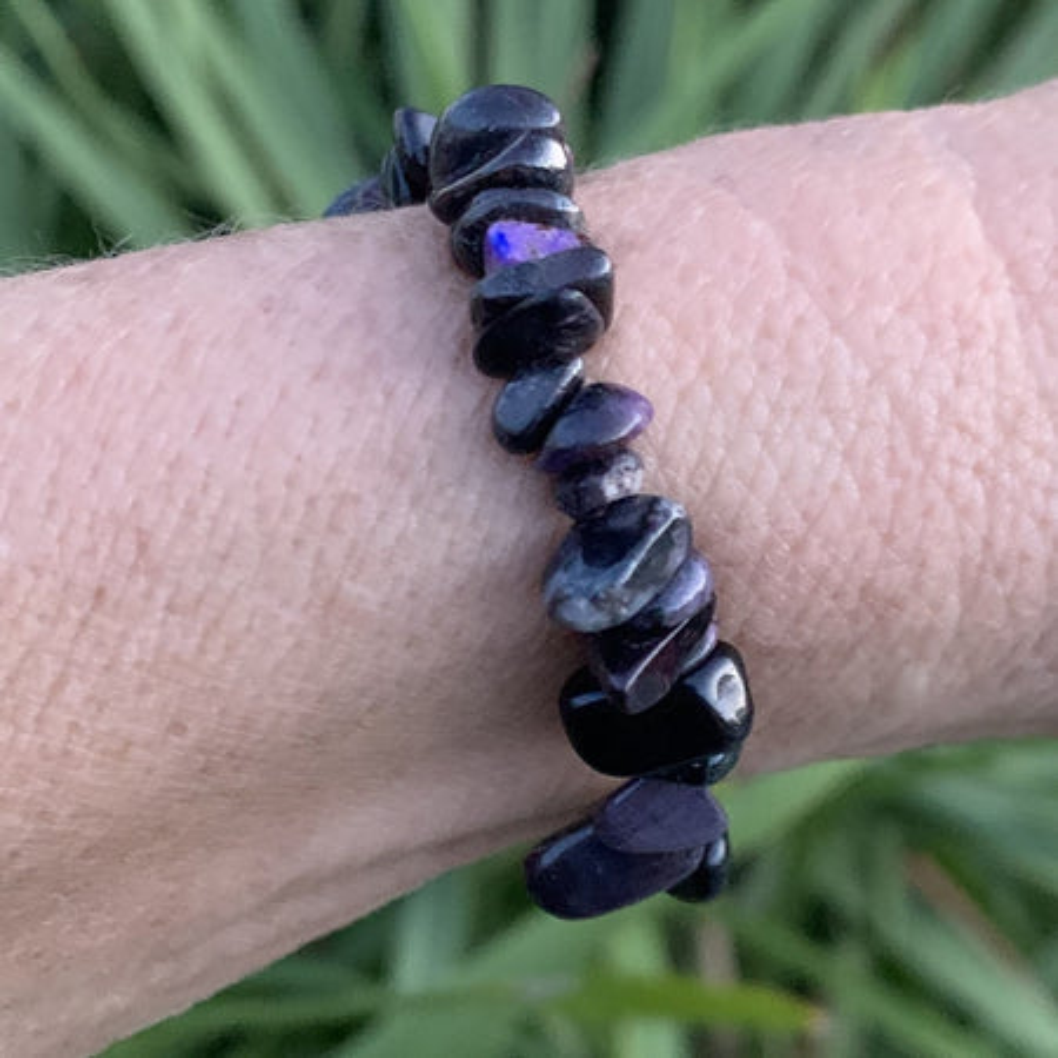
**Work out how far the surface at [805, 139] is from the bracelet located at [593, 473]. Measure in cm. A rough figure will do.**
about 4cm

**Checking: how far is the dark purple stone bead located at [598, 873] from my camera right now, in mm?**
about 186mm

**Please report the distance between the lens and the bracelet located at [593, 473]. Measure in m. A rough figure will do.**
about 0.18m

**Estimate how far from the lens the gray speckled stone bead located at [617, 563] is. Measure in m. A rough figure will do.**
about 0.17m

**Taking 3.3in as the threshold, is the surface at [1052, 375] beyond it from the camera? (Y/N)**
Y

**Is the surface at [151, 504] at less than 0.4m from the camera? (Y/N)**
Y

